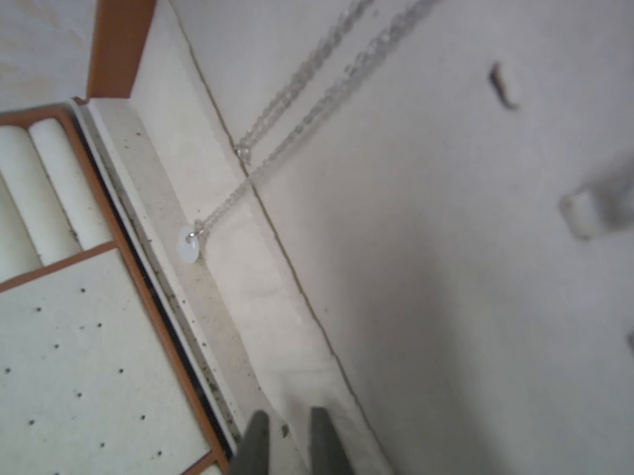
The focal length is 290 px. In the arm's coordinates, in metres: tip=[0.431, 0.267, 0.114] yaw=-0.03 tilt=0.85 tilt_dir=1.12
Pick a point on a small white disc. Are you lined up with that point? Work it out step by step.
Small white disc: pixel (187, 246)
Where the gripper would land if lowered vertically: (289, 414)
Gap right in the picture: about -0.035 m
Gap up in the picture: about 0.060 m
Picture right, in the arm's axes = (cos(yaw), sin(yaw)) = (cos(-0.03), sin(-0.03)) = (1.000, -0.030)
Picture up, in the arm's axes = (-sin(yaw), cos(yaw)) = (0.030, 1.000)
Move = gap right * picture right + gap up * picture up = -0.035 * (1.000, -0.030) + 0.060 * (0.030, 1.000) = (-0.033, 0.061) m
Goal = tip + move = (0.431, 0.267) + (-0.033, 0.061) = (0.398, 0.328) m
Distance to move = sqrt((-0.033)^2 + 0.061^2) = 0.069 m
Lined up (within 0.02 m)? 0.069 >= 0.02, so no
